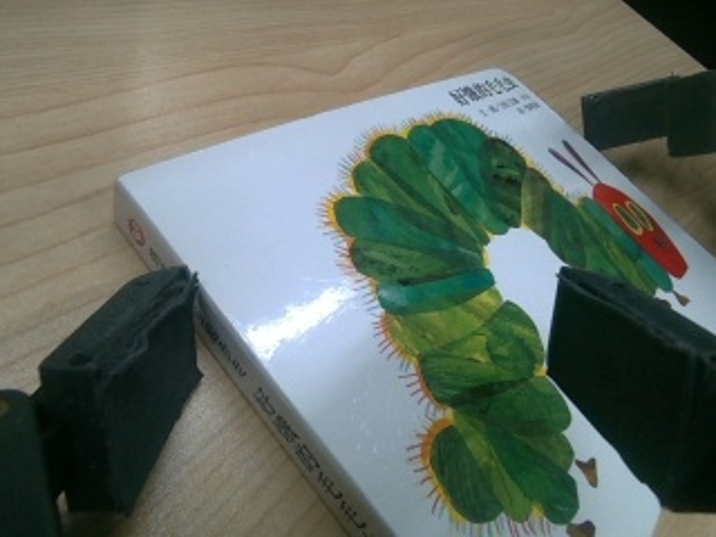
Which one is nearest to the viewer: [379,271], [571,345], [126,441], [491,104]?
[126,441]

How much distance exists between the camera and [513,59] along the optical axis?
10.31 inches

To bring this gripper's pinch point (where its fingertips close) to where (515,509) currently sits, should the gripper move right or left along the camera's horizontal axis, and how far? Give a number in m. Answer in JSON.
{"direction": "right", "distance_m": 0.030}

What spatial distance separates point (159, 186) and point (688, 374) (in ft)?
0.332

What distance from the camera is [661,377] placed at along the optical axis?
0.229ft

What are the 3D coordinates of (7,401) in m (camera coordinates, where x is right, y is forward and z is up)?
(-0.042, 0.055, -0.016)

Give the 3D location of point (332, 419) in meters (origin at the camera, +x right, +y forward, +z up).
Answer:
(-0.005, 0.094, -0.029)

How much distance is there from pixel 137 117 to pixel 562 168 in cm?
14.9

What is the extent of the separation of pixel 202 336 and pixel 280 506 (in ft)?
0.127

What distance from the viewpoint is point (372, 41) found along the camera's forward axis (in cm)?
21.0

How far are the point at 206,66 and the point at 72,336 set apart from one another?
12.2cm

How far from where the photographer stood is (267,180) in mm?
121

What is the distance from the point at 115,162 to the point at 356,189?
0.064 meters

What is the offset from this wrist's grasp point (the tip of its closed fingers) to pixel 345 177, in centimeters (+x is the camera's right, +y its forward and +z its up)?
(-0.5, 1.9, 3.2)

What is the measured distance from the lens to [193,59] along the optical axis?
15.6cm

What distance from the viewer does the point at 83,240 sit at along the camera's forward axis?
0.107 meters

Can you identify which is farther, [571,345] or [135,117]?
[135,117]

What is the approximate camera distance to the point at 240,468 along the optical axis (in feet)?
0.312

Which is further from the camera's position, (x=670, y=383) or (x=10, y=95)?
(x=10, y=95)

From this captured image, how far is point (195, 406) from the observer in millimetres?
98

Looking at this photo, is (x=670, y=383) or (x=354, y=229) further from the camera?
(x=354, y=229)

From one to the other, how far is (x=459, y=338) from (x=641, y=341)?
4.7 cm

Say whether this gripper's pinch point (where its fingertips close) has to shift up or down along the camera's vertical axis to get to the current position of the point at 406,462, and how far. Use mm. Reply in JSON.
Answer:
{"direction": "down", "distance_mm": 30}

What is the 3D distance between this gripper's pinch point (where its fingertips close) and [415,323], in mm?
13

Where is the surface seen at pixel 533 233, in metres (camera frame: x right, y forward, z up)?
(0.054, 0.154, 0.011)

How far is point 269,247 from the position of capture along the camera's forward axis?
0.358ft

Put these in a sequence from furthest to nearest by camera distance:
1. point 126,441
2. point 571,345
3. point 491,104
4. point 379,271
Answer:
point 491,104 > point 379,271 > point 571,345 > point 126,441
